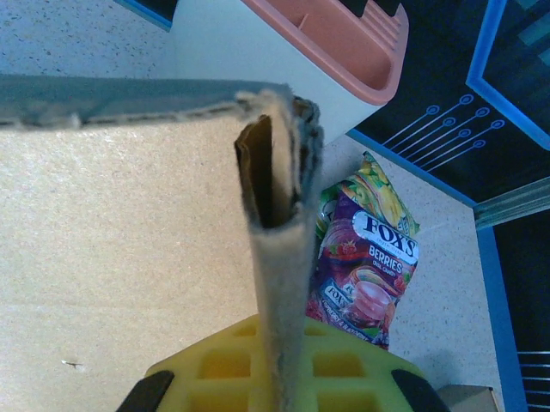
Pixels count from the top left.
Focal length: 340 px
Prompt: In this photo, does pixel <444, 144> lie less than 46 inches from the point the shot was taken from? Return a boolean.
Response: true

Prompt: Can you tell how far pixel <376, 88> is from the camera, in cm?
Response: 19.5 centimeters

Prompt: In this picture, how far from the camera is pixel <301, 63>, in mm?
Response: 171 millimeters

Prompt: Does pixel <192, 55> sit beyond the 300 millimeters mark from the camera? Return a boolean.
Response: false

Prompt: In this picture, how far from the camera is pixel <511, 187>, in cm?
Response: 60.0 centimeters

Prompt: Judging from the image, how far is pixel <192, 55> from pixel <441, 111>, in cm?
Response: 40.2 centimeters

